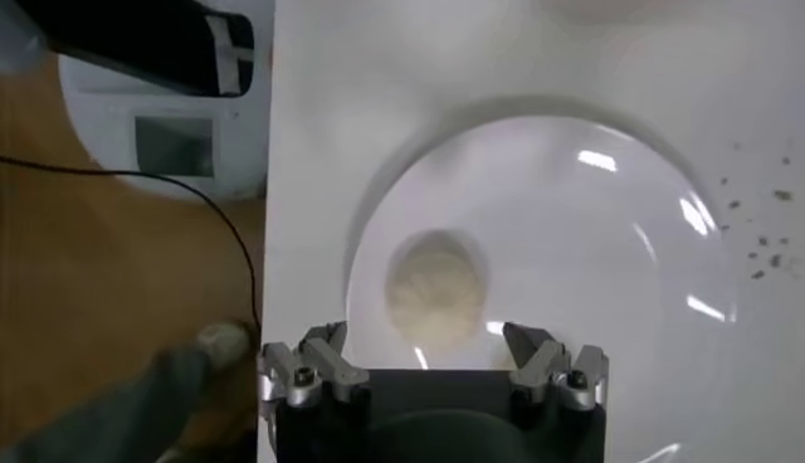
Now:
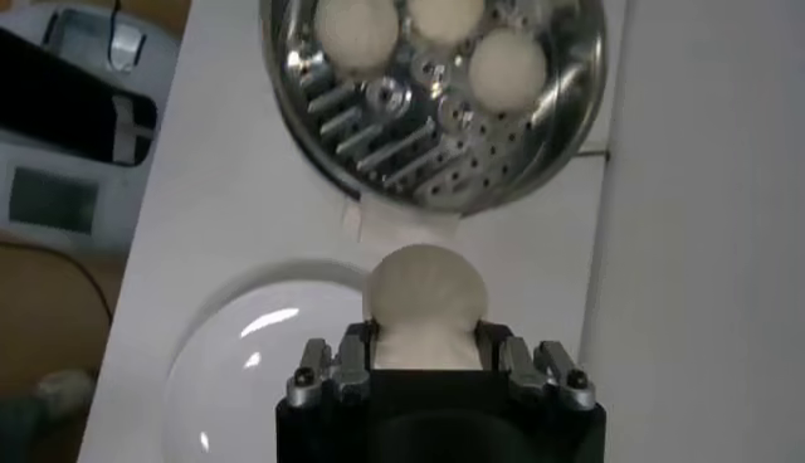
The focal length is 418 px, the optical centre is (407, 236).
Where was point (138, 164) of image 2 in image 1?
[246, 90]
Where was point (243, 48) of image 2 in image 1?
out of view
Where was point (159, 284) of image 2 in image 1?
[312, 160]
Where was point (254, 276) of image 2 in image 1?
[434, 131]
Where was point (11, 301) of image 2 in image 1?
[160, 261]
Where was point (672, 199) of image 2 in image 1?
out of view
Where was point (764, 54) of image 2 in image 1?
out of view
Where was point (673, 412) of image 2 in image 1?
out of view
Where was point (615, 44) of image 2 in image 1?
out of view
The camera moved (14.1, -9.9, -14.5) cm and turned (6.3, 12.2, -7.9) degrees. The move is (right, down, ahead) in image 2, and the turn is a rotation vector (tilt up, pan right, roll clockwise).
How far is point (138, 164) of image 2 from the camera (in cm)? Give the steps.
Match in image 1: (246, 90)
Lens distortion: small
Without the rotation = (246, 90) rotated by (-6.3, -12.2, 7.9) degrees = (163, 99)
Parallax in y = 99 - 164 = -65 px
Pixels from centre = 99 - 236 = -137 px
Depth = (focal length * move down - pixels from centre * move ahead) / parallax = (418 * (-9.9) - (-137) * (-14.5)) / (-65) = (-4138.2 - 1986.5) / (-65) = -6124.7 / (-65) = 94.2 cm
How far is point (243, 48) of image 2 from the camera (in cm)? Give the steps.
Match in image 1: out of view, so can't triangulate
Depth: about 52.0 cm
